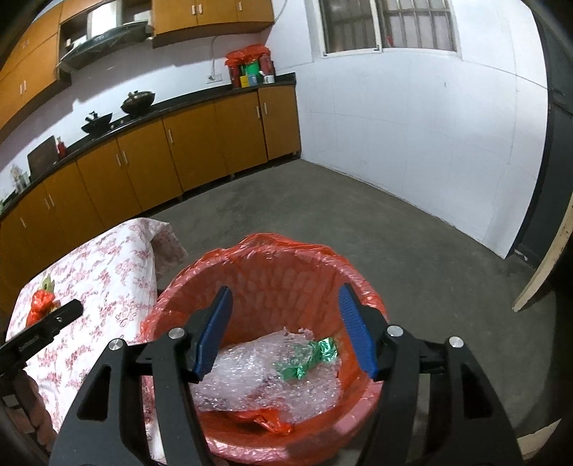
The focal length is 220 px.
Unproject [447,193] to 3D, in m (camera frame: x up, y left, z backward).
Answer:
(0.228, -0.918, -1.000)

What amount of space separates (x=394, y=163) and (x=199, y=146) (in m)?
1.42

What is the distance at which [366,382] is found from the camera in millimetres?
155

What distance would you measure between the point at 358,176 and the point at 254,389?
1610 mm

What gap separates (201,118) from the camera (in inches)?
56.16

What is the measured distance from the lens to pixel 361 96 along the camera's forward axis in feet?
3.96

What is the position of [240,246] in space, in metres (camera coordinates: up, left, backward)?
(-0.020, 0.068, -0.320)

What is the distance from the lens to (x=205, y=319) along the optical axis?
8.4 cm

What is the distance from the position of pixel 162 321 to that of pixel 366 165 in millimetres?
1560

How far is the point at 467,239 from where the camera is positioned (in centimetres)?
93.8

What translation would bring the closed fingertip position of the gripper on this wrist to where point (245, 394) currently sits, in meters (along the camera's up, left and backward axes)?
(-0.168, 0.053, -0.094)

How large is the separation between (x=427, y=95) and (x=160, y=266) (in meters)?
1.43

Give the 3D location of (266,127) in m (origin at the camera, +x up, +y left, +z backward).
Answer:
(0.909, 0.173, -1.753)

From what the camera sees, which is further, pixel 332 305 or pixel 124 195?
pixel 124 195

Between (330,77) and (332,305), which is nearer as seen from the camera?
(332,305)

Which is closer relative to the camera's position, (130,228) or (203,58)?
(130,228)

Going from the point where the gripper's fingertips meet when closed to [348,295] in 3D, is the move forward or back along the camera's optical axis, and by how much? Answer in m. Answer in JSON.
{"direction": "back", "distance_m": 0.028}

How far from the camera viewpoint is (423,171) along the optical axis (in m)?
1.09

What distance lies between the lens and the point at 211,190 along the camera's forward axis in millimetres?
1776

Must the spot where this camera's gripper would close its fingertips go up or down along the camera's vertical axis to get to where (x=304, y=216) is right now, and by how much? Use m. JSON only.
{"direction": "up", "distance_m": 0.133}

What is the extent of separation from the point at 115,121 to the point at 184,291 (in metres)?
1.99

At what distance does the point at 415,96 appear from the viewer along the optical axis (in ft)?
2.94

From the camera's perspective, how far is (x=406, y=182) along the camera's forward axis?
123.7 cm

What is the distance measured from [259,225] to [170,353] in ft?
4.05

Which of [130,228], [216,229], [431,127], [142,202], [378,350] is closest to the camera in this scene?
[378,350]

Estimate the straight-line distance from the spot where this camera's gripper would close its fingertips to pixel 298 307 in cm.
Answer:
24.1

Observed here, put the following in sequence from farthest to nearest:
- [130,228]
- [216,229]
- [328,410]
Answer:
[216,229] > [130,228] > [328,410]
